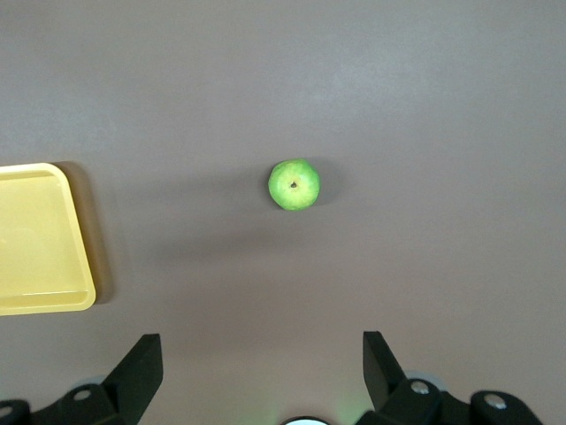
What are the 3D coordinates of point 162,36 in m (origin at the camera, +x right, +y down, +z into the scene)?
(-0.185, -0.266, 0.510)

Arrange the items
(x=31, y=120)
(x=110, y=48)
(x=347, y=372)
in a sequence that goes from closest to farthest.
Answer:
(x=110, y=48) → (x=31, y=120) → (x=347, y=372)

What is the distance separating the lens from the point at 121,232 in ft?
1.95

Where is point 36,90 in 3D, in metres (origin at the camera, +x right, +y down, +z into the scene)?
(-0.397, -0.197, 0.541)

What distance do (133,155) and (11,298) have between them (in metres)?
0.37

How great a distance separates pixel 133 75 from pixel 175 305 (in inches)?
15.53

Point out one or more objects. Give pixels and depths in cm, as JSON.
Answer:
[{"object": "tray", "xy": [49, 304], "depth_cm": 61.2}, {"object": "apple", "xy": [294, 185], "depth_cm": 48.9}]

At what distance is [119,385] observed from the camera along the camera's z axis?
4.46 inches

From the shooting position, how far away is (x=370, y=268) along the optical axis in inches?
23.01

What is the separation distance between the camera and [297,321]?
619mm

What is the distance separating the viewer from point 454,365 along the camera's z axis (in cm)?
62.2

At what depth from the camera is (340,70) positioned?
50.7 centimetres

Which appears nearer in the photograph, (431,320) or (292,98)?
(292,98)

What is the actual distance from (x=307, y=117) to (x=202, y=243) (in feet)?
0.90

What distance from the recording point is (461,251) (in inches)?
22.32

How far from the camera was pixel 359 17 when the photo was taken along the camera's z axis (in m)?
0.49

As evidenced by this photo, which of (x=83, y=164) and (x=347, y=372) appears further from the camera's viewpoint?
(x=347, y=372)

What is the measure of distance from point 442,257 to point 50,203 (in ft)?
2.21
